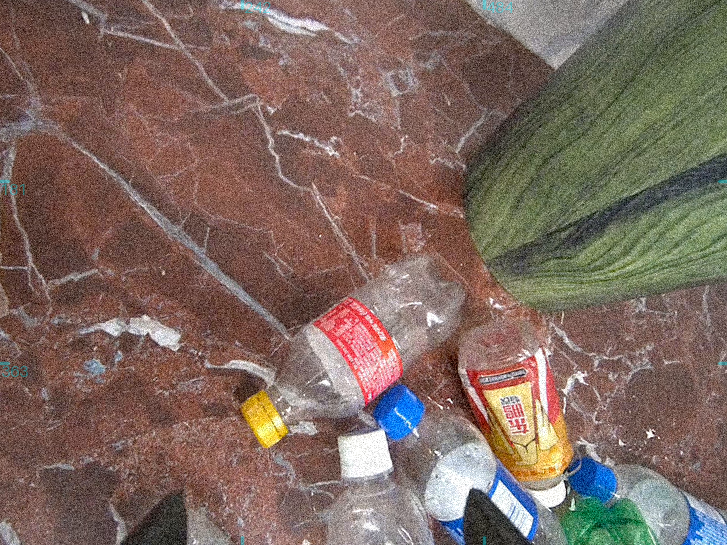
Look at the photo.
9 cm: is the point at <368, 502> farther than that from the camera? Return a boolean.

True

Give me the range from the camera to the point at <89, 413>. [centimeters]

I'd estimate 19.7 cm.

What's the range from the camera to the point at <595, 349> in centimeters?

Approximately 42.3 cm.

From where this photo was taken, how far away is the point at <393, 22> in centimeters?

That's 42.1 cm.

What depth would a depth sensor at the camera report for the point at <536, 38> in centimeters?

55.5 cm, roughly.

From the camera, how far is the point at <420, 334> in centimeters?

Approximately 24.7 cm.

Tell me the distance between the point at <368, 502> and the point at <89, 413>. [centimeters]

About 16.3 cm apart.

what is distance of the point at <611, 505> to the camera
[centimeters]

Maybe 31.5 cm.

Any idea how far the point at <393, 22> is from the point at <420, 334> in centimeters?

Close to 32.8 cm.

